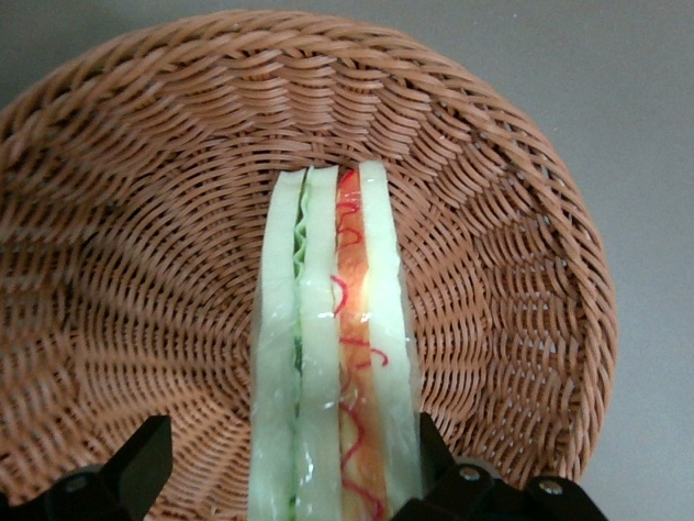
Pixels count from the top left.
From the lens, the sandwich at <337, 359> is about 5.3 inches away.
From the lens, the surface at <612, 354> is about 7.3 inches away.
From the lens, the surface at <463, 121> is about 6.6 inches away.
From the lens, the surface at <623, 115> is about 9.1 inches away.
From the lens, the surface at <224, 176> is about 7.9 inches away.
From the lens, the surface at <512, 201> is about 7.3 inches away.
